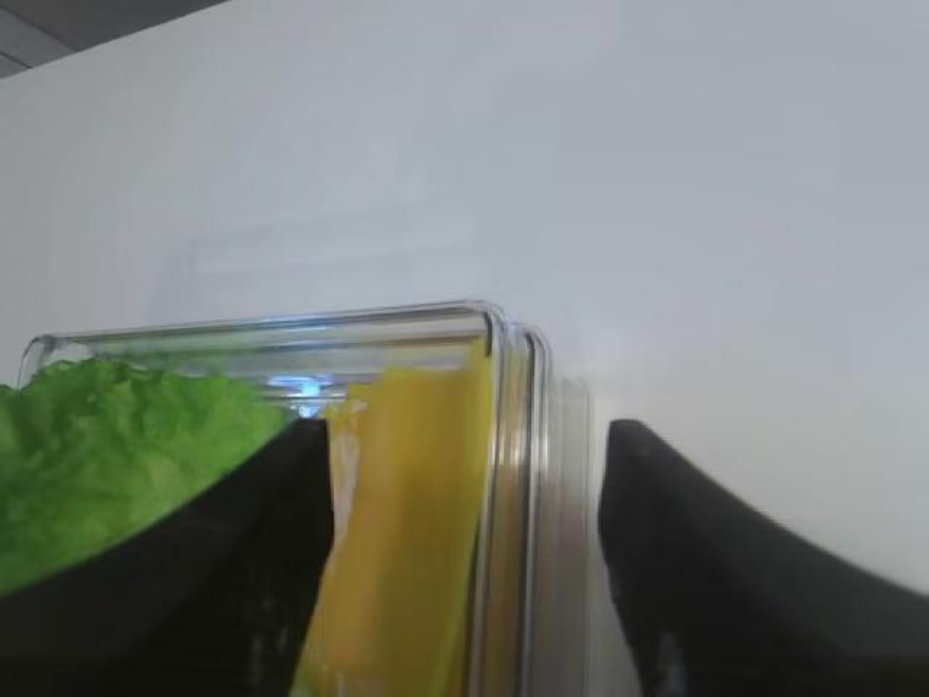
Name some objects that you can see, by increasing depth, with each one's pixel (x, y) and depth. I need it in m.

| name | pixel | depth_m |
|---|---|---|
| clear plastic container | [527, 606] | 0.170 |
| yellow cheese slice | [411, 446] | 0.186 |
| green lettuce | [95, 453] | 0.254 |

